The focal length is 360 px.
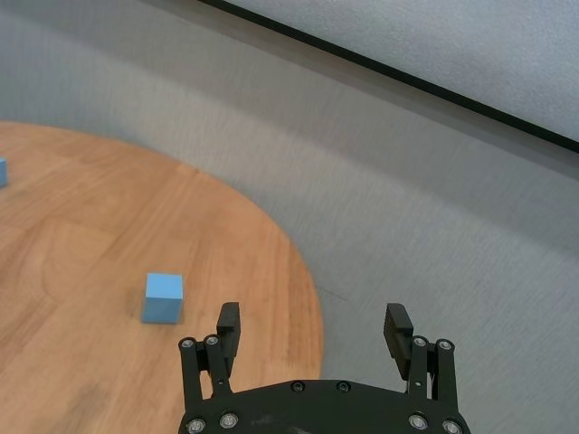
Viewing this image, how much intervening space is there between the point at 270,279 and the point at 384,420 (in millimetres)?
313

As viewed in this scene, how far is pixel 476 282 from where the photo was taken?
21.40 inches

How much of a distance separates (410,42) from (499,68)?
0.11 meters

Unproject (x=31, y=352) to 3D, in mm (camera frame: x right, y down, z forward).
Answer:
(-182, 94, 250)

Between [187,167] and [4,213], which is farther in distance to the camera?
[187,167]

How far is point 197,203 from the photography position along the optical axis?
49.9cm

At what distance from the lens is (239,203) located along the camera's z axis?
0.54 metres

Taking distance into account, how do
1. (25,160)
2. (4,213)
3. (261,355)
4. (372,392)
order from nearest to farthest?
1. (372,392)
2. (261,355)
3. (4,213)
4. (25,160)

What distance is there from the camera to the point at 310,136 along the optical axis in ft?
1.72

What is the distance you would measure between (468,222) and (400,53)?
0.25 m

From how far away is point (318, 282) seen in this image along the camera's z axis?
619mm

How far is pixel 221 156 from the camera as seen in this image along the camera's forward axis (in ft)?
1.89

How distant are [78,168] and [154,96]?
0.17 meters

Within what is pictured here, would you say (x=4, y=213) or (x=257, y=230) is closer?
(x=4, y=213)

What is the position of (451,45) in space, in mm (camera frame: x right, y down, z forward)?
(192, -205, 417)

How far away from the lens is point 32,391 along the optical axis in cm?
22.9

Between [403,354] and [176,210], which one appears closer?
[403,354]

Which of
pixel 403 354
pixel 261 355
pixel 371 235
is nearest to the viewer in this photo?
pixel 403 354

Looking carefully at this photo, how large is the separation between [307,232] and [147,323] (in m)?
0.33

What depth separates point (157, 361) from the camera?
0.28m

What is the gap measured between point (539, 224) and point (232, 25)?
0.51 meters

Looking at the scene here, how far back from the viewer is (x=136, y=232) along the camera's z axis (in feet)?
1.31

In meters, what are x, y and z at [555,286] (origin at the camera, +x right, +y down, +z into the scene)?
(0.386, 0.098, 0.513)
